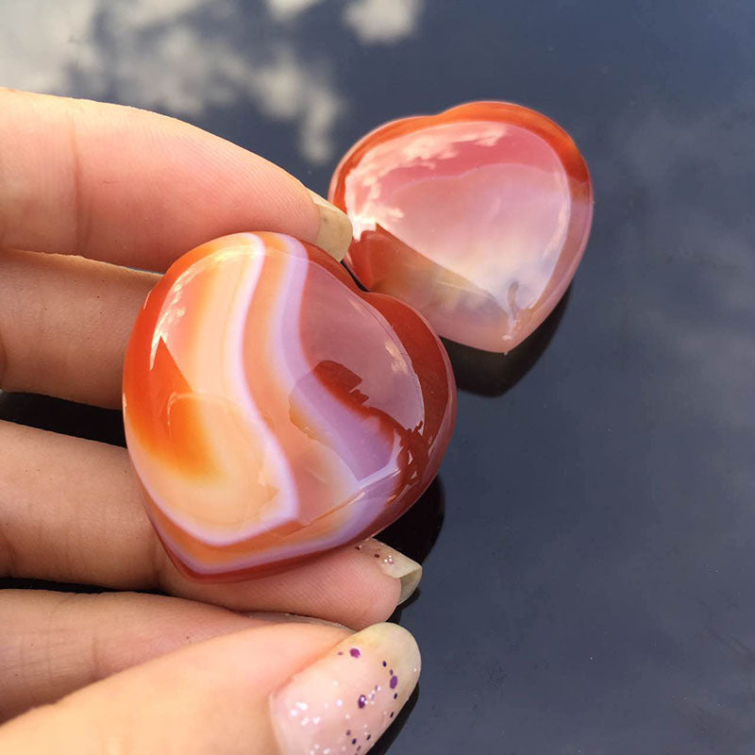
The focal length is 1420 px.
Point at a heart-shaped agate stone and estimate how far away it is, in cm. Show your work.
Location: (279, 406)
Opposite edges: (257, 573), (299, 242)
Size in pixels = √((299 - 257)² + (573 - 242)²) = 334 px
Real size ≈ 3.9 cm
Depth = focal length × real size / size in pixels = 1420 × 3.9 / 334 = 16.6 cm
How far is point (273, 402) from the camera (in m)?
0.16
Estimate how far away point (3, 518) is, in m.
0.18
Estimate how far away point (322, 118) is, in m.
0.21
